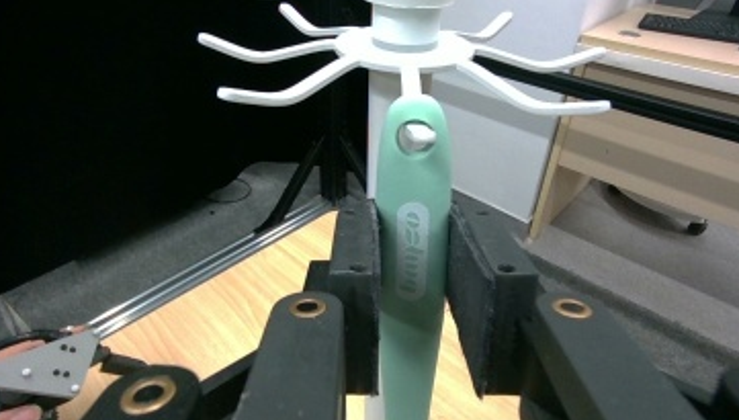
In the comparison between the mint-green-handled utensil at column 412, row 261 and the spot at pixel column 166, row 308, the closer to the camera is the mint-green-handled utensil at column 412, row 261.
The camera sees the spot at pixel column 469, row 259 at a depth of 8 centimeters.
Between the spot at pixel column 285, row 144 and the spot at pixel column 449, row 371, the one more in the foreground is the spot at pixel column 449, row 371.
